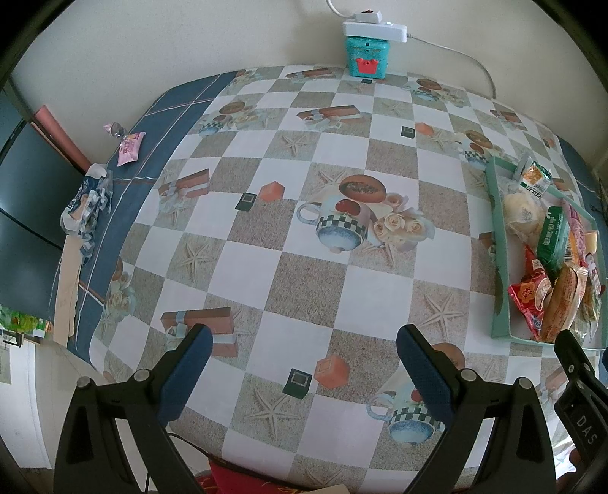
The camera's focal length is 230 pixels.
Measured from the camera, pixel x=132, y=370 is 206 millimeters away.
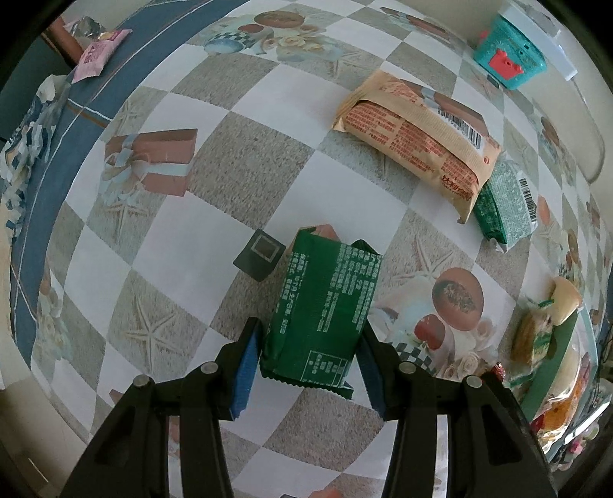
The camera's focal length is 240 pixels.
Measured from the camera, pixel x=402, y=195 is 134 millimeters away.
